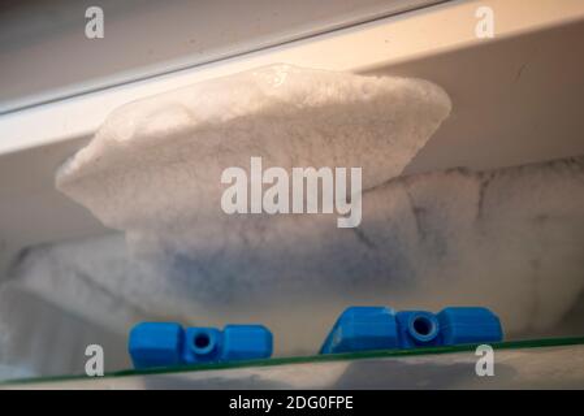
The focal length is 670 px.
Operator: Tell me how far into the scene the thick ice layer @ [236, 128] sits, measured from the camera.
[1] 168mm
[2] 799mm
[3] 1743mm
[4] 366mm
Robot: [4] 366mm
